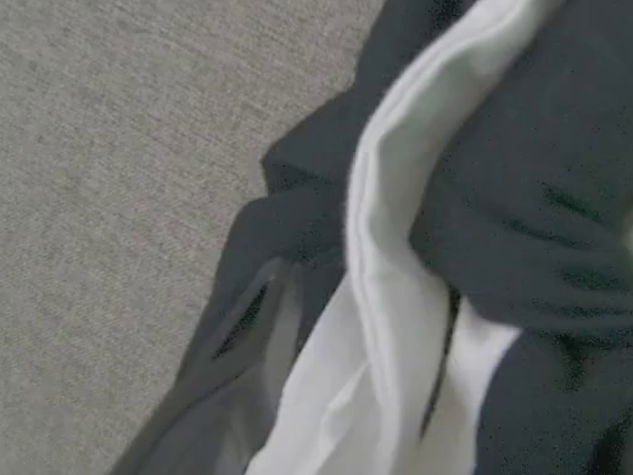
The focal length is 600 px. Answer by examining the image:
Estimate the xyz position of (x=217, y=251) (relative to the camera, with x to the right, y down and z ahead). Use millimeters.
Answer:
(-21, 3, 136)

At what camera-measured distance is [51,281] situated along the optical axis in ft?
0.522

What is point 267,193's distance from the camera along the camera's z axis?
130 mm

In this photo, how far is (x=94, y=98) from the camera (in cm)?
14.4

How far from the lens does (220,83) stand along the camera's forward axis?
13.0cm

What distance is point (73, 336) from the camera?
16.0 cm

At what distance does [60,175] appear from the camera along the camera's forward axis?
5.96 inches

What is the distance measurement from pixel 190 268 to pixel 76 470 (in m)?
0.072

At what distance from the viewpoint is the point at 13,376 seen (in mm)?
173

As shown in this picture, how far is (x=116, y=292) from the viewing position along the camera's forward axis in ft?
0.495

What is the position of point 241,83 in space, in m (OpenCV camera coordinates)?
(-0.015, -0.032, 0.128)

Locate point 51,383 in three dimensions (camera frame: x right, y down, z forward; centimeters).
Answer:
(-6.6, 3.7, 16.8)

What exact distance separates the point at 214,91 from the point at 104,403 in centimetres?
8.3

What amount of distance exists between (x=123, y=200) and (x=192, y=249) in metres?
0.021

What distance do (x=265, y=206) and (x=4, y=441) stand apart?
114 mm

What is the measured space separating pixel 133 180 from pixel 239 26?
0.043 metres

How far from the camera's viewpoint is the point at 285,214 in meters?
0.118

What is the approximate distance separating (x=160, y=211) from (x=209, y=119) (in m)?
0.024
